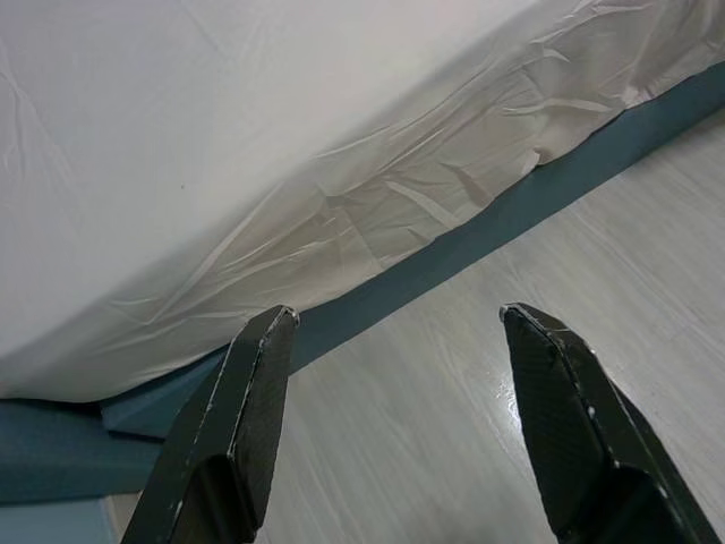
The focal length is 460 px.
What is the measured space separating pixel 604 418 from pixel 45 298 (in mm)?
558

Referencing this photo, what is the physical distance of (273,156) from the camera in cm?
47.3

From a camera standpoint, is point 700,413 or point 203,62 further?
point 700,413

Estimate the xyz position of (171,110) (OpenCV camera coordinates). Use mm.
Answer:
(-236, -190, 549)

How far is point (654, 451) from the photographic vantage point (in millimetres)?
68

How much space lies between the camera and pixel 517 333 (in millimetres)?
105

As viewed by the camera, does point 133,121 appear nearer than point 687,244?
Yes

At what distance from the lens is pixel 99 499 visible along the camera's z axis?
2.322ft

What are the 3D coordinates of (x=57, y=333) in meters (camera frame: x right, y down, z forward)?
(-0.326, 0.065, 0.481)

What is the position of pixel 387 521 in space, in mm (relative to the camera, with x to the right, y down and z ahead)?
(26, 377, 698)

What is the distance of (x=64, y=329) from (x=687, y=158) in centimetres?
102.6

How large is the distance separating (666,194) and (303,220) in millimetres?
706

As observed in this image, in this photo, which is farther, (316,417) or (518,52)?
(316,417)

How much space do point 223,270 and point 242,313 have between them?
8.7 centimetres

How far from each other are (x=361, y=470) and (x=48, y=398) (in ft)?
1.455

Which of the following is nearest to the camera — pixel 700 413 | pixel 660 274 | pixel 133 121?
pixel 133 121

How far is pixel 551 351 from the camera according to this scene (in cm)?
8.7

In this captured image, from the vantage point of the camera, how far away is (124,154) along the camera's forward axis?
542mm

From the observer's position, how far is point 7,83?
2.223ft

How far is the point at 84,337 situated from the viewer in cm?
49.4

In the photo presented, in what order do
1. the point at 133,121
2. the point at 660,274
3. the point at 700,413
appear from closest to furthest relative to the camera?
1. the point at 133,121
2. the point at 700,413
3. the point at 660,274

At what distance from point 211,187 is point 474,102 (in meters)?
0.289

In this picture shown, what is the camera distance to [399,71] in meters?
0.473
